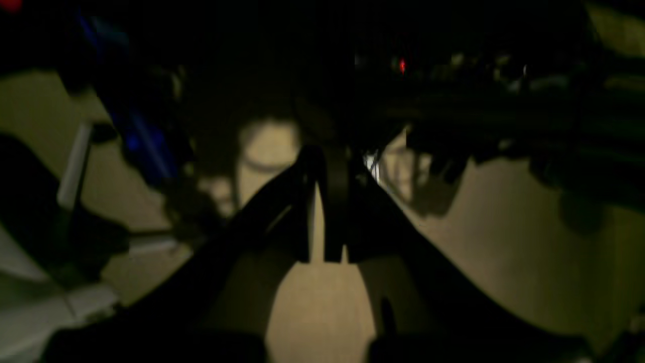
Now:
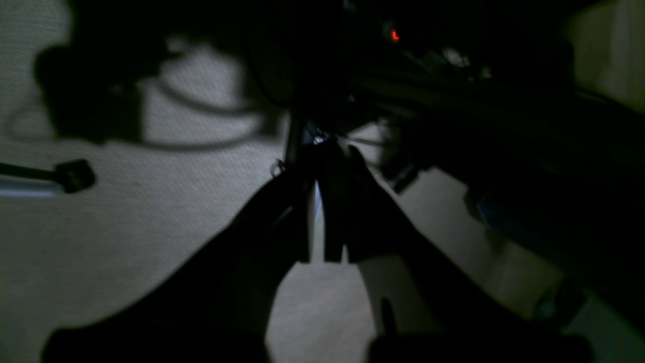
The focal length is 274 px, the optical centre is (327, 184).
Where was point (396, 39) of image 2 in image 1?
[404, 67]
